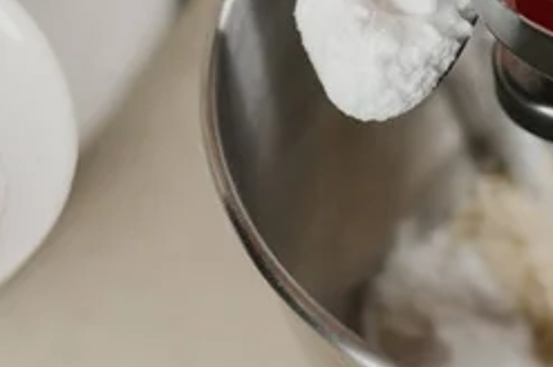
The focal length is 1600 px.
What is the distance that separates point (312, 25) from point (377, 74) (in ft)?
0.09

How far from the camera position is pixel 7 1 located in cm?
46

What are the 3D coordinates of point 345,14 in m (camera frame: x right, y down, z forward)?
(0.02, -0.04, 0.40)

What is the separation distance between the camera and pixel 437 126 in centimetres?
61

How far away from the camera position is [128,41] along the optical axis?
0.75 m

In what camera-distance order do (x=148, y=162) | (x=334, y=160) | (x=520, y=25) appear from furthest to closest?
(x=148, y=162) → (x=334, y=160) → (x=520, y=25)

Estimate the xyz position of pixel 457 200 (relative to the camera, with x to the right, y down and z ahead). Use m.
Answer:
(0.07, 0.01, 0.63)

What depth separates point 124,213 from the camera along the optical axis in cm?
66

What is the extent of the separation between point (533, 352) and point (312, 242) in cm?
10

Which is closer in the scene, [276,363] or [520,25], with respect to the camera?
[520,25]

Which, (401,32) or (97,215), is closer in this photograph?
(401,32)

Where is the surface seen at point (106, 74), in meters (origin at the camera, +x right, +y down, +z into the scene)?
(-0.08, -0.05, 0.74)

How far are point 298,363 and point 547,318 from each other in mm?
96

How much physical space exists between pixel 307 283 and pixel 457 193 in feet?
0.35

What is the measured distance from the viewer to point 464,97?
60 centimetres

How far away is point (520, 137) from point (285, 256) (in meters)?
0.13

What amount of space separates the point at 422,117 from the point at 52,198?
21 cm

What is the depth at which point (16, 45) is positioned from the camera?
1.52 feet

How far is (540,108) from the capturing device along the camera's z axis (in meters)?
0.41

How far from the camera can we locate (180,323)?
631 millimetres

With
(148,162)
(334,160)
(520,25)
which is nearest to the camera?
(520,25)

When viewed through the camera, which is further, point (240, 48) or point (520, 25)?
point (240, 48)

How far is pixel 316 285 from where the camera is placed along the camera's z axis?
0.56 meters
